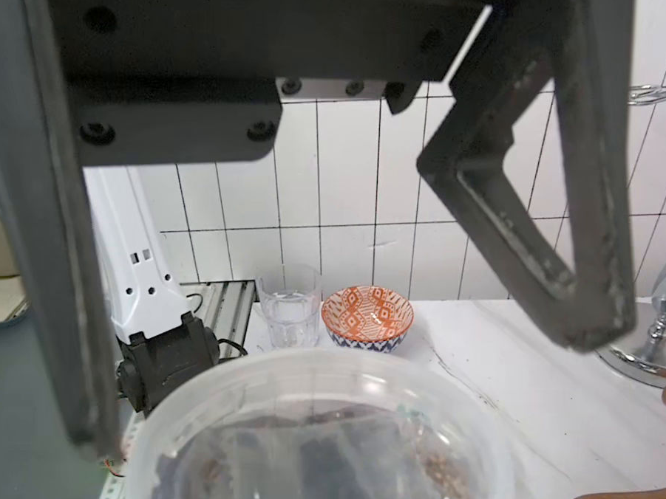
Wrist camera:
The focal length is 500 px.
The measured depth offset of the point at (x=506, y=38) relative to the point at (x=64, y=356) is 0.047m.
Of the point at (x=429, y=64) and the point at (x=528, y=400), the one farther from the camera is the point at (x=528, y=400).
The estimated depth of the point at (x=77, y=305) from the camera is 0.067m.
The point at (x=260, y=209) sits 0.756m from the camera.
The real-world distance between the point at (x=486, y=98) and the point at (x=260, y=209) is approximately 0.652m.
